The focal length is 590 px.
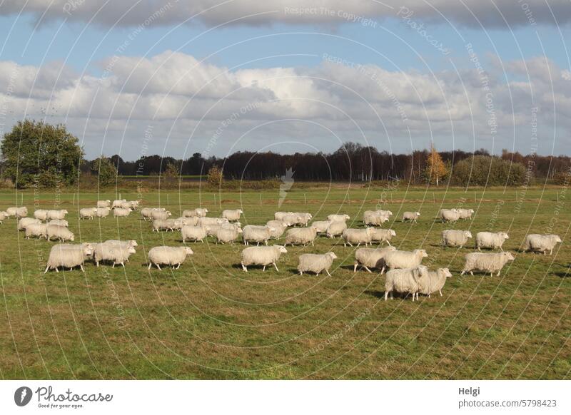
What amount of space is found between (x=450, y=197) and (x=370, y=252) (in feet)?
181

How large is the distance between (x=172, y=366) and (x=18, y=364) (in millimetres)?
3485

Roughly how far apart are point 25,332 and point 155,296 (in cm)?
480

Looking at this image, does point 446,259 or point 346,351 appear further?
point 446,259

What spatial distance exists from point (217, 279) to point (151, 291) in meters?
2.97

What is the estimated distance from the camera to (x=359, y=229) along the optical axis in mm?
31859

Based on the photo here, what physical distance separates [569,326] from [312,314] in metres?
7.29

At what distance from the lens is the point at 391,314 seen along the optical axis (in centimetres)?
1755

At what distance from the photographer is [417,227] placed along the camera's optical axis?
4209 centimetres

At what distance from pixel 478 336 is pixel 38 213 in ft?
127

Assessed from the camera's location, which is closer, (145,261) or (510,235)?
(145,261)

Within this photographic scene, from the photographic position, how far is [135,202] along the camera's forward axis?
59.5 m

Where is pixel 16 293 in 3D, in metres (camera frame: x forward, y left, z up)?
(20.42, 9.37, -2.99)

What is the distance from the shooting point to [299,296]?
20.0 m

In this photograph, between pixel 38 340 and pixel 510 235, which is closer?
pixel 38 340

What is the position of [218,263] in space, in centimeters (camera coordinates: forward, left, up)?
(2609, 297, -249)

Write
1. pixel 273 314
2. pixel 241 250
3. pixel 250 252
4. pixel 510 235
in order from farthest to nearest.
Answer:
pixel 510 235, pixel 241 250, pixel 250 252, pixel 273 314

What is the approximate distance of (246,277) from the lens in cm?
2328

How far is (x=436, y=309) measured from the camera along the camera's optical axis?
18125 mm

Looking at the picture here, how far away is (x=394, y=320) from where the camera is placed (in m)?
17.0

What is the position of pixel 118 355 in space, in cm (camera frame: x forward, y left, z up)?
(1414, 403, -357)

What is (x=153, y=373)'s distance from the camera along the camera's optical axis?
43.2ft

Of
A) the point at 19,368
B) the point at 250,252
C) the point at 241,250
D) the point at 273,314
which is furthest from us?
the point at 241,250
